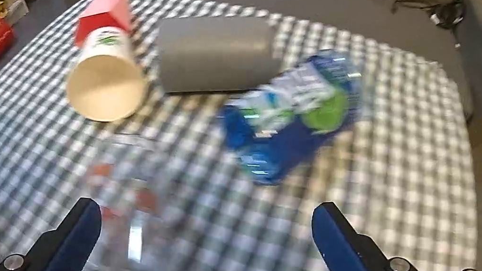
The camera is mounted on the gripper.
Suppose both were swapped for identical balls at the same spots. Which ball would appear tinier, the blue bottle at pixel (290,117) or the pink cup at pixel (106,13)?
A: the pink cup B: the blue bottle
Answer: A
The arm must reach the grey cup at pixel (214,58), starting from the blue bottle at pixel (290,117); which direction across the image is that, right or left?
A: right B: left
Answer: B
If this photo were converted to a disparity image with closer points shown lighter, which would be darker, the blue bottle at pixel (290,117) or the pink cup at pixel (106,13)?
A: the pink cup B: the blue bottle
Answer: A
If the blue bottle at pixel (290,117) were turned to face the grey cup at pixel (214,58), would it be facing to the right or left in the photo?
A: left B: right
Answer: A
